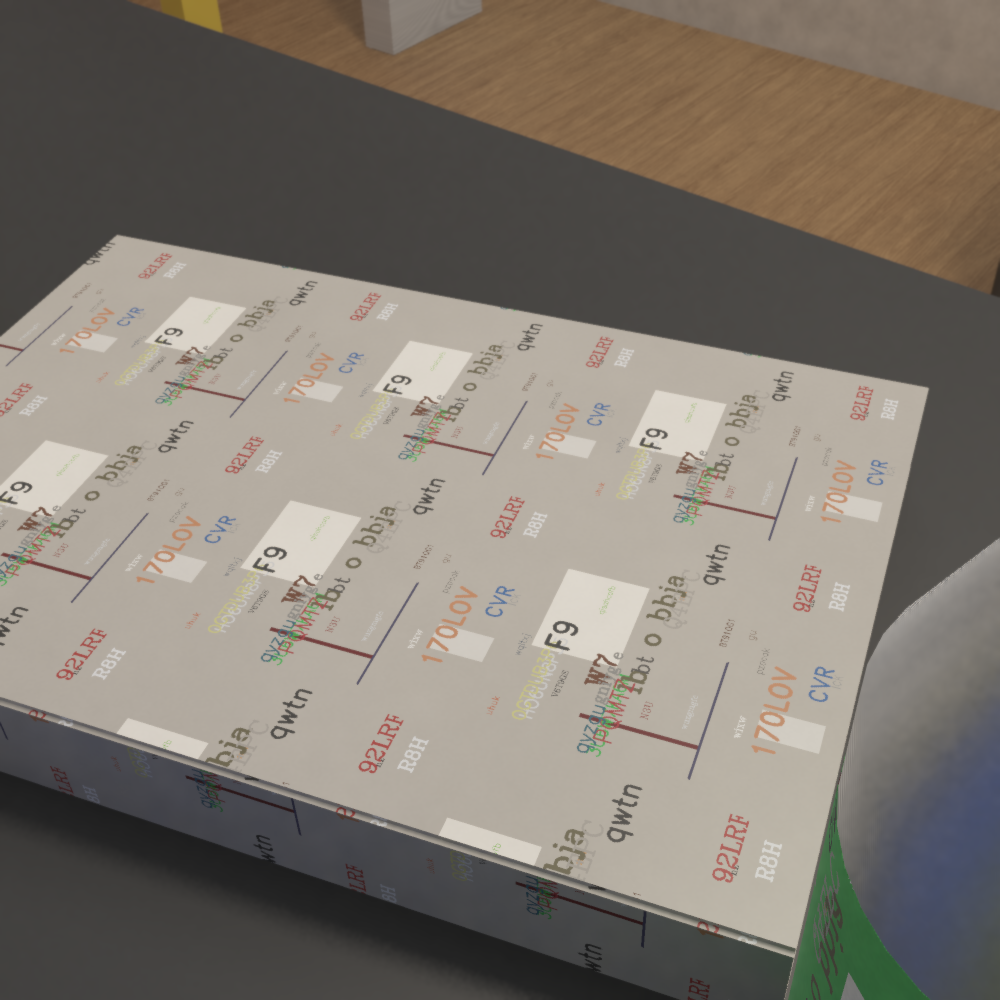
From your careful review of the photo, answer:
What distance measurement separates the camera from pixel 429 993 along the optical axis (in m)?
0.218

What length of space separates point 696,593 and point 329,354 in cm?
11.3

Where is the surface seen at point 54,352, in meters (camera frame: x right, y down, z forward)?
(-0.108, -0.036, 0.319)

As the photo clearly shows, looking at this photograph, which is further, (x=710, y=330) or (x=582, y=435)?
(x=710, y=330)

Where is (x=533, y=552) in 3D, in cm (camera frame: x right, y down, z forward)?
(0.7, 1.0, 26.2)

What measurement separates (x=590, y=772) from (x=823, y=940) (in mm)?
81

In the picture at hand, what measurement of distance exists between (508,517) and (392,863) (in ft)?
0.253

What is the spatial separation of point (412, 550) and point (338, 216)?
0.182 m

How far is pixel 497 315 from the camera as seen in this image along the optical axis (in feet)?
1.066

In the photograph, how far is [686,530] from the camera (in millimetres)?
265

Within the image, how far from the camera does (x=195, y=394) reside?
30.4 cm

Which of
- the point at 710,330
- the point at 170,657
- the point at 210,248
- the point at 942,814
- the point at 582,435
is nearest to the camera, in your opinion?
the point at 942,814

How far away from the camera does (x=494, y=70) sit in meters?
2.741

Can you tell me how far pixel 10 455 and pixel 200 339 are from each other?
5.5 cm

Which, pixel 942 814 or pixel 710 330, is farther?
pixel 710 330

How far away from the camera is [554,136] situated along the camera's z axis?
2.510 m

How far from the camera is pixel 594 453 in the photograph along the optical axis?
0.284m

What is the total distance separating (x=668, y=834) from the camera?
21.2 centimetres

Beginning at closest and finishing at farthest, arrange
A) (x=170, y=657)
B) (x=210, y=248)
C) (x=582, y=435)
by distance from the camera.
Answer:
1. (x=170, y=657)
2. (x=582, y=435)
3. (x=210, y=248)

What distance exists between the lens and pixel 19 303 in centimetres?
38.0

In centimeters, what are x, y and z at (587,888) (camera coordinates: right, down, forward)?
(1.4, 6.1, 20.6)

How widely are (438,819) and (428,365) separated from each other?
0.127 metres

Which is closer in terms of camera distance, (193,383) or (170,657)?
(170,657)
